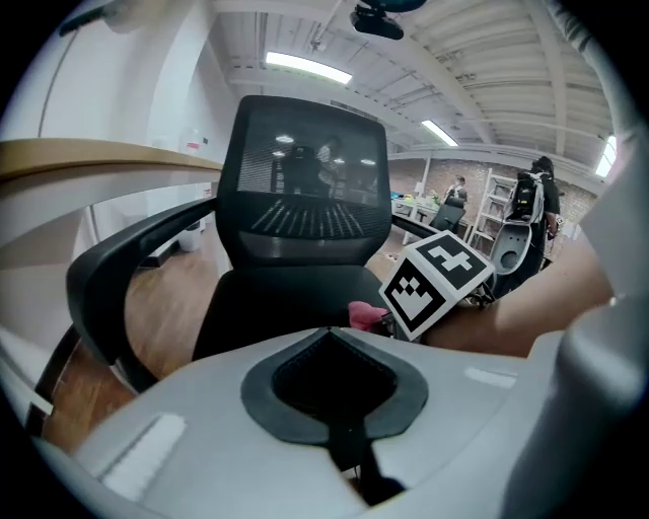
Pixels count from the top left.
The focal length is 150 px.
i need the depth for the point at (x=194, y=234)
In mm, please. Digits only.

1222

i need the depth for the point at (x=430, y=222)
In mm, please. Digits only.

2352

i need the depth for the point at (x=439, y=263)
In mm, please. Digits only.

110

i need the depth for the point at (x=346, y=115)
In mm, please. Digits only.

396

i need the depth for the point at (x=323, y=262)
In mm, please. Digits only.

504

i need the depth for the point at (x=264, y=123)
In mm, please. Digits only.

321

